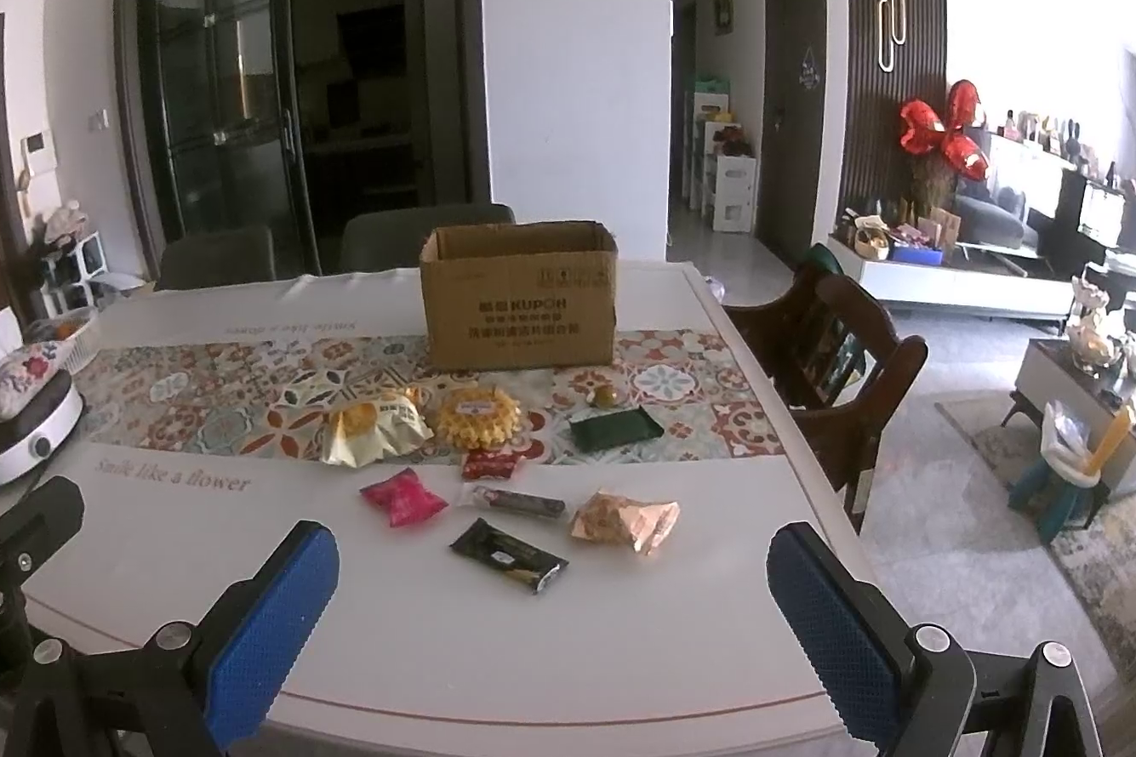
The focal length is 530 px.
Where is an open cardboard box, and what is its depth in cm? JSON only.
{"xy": [517, 298], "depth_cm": 60.9}
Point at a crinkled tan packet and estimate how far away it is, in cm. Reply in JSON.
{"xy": [625, 520], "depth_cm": 39.5}
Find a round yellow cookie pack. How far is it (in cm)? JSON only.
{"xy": [478, 416], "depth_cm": 53.6}
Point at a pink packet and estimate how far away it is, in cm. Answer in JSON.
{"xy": [402, 497], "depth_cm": 43.8}
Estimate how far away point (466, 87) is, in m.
1.50
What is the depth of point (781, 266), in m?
3.15
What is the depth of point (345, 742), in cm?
26.1
